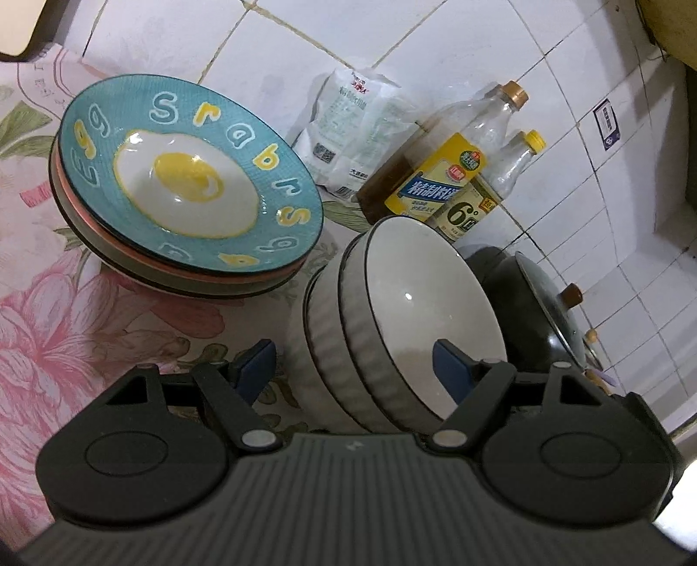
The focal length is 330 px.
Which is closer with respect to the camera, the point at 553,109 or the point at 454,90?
the point at 454,90

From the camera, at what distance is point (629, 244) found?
30.64 inches

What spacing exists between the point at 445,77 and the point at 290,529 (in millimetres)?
419

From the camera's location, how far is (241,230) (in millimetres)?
207

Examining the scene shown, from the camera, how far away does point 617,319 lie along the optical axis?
0.829 m

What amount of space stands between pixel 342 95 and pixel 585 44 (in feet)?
1.244

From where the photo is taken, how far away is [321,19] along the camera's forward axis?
0.845ft

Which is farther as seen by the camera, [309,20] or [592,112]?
[592,112]

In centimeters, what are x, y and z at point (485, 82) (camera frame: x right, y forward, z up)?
(17.2, 34.1, 24.0)

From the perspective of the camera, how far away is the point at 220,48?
0.257 metres

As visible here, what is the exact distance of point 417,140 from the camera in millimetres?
387

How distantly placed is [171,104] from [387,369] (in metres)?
0.260

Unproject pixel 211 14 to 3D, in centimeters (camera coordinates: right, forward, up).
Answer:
(-13.9, 22.4, 25.3)

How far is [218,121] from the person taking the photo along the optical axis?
0.251 meters

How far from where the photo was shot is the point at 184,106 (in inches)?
8.90

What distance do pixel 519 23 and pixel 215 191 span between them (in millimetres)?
396

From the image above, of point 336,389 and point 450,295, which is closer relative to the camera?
point 336,389

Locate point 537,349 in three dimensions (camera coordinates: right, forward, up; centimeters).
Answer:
(27.5, 41.5, -11.8)

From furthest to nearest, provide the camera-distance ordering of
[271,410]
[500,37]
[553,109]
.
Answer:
[553,109] > [500,37] > [271,410]

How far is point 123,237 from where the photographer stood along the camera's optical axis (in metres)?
0.113

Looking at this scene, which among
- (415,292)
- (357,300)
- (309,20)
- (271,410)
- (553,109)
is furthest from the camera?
(553,109)

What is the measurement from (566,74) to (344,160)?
36.0 cm

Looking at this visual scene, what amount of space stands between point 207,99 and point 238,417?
27.4 centimetres
